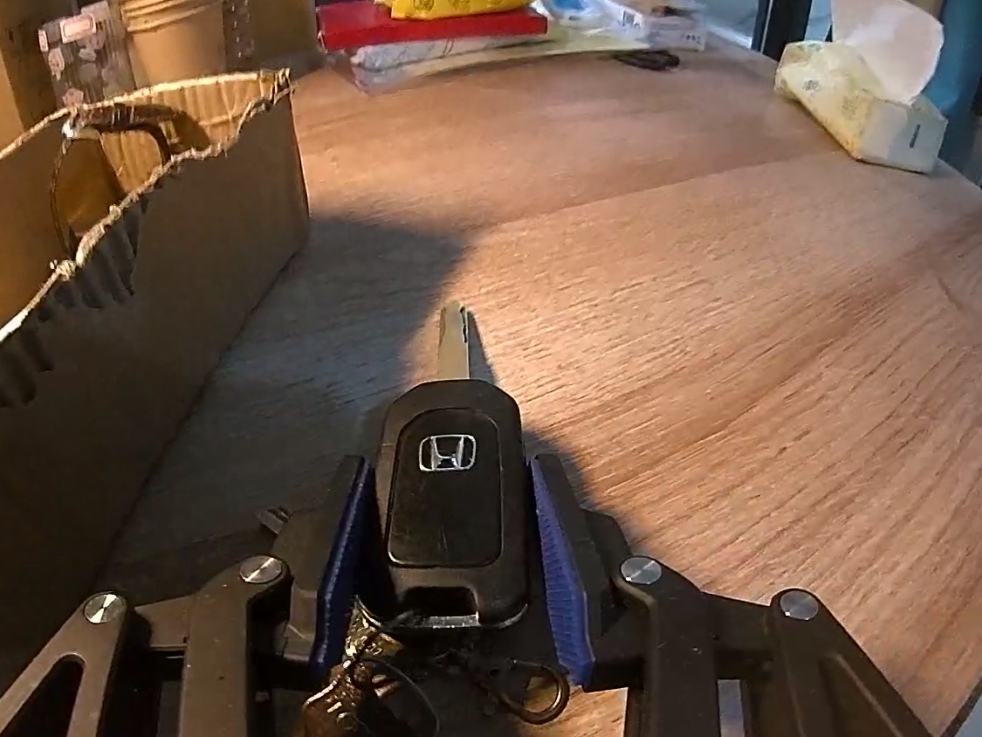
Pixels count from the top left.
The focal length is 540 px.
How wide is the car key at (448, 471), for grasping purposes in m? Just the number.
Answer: 0.032
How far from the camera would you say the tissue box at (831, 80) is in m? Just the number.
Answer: 0.276
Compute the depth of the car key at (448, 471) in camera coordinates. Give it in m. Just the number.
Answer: 0.113
